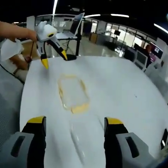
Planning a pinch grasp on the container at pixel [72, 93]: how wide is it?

About 11.9 cm across.

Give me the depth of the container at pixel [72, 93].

30.7 cm, roughly.

